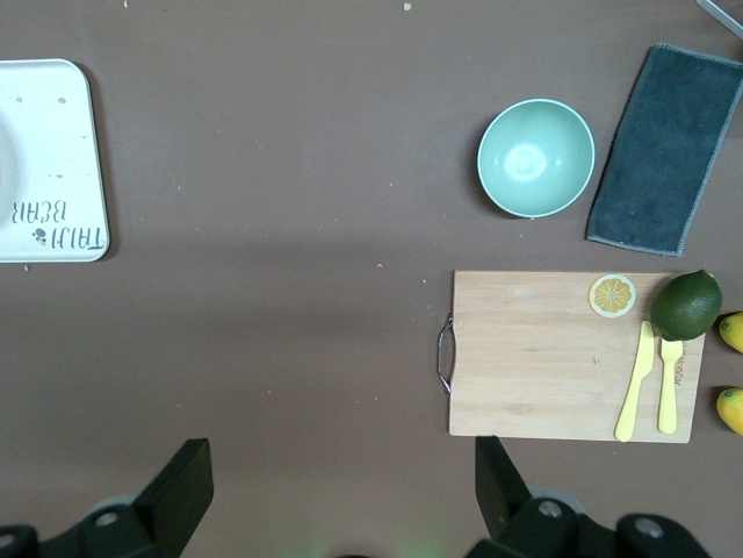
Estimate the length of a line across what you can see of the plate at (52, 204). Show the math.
Actual span ≈ 26.9 cm
Edge pixels: (54, 59), (54, 260)
Span in pixels = 260 − 59 = 201 px
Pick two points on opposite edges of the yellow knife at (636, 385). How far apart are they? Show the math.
Actual span ≈ 16.4 cm
Edge pixels: (623, 441), (651, 327)
Span in pixels = √((651 − 623)² + (441 − 327)²) = 117 px
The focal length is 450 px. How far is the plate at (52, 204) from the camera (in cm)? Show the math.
Distance from the camera = focal length × actual span ÷ span in pixels = 450 × 26.9 ÷ 201 = 60.2 cm
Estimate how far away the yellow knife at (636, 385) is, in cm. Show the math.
Distance from the camera = focal length × actual span ÷ span in pixels = 450 × 16.4 ÷ 117 = 63.1 cm
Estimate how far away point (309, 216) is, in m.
0.601
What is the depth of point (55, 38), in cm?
58.1
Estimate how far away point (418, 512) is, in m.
0.674
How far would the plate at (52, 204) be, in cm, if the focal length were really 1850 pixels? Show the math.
Distance from the camera = focal length × actual span ÷ span in pixels = 1850 × 26.9 ÷ 201 = 247.6 cm
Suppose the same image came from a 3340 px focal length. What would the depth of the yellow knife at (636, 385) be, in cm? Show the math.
Distance from the camera = focal length × actual span ÷ span in pixels = 3340 × 16.4 ÷ 117 = 468.2 cm
